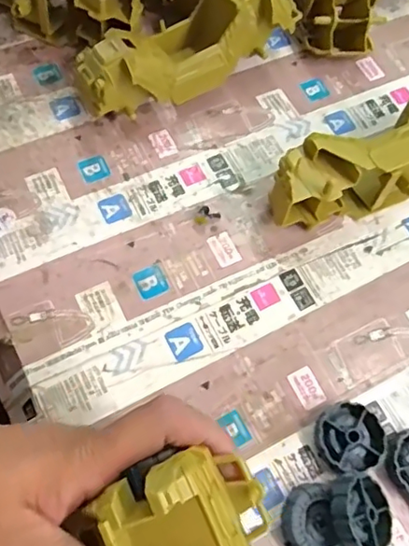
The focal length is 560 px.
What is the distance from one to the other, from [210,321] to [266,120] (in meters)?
0.170

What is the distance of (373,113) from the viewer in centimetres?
45.2

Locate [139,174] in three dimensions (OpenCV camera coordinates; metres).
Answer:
(-0.047, -0.072, 0.401)

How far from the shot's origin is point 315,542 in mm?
324

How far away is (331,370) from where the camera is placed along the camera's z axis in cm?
36.9

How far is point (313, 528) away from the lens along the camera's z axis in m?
0.328

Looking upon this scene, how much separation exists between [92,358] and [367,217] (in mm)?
214

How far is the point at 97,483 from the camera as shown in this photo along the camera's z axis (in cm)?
25.0

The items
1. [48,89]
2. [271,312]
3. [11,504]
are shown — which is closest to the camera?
[11,504]

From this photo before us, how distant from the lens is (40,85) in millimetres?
424

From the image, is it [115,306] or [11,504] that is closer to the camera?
[11,504]

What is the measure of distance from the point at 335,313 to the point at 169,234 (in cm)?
12.1

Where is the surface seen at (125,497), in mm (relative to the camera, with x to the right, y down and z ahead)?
(-34, 95, 246)

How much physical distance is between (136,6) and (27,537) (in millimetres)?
353

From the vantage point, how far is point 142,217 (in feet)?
1.272

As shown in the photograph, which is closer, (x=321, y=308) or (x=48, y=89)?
(x=321, y=308)

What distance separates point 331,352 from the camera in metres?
0.373

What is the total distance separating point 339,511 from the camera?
317 mm

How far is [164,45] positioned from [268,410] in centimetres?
27.9

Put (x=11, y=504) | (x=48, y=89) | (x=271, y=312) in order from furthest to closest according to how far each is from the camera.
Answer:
1. (x=48, y=89)
2. (x=271, y=312)
3. (x=11, y=504)

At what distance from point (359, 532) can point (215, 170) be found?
24.3cm

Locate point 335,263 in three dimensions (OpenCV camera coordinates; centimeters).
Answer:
(8.9, -0.7, 39.6)

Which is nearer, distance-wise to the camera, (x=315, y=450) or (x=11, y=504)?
(x=11, y=504)
